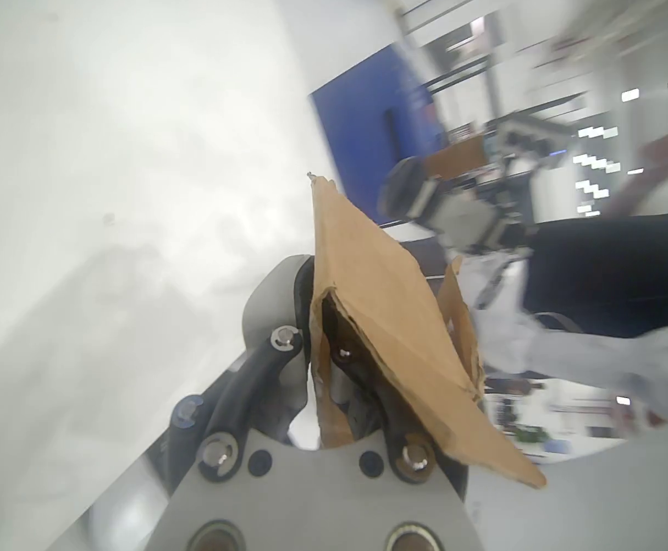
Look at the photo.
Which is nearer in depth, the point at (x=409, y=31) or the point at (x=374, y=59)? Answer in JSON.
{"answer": "point at (x=374, y=59)"}
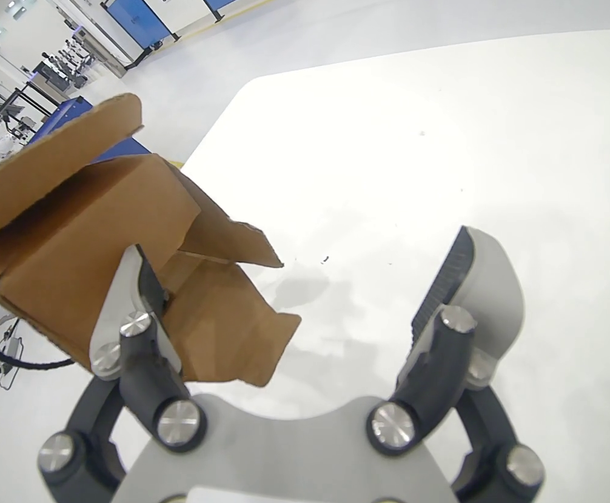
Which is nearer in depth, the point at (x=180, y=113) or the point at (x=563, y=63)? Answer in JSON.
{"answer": "point at (x=563, y=63)"}
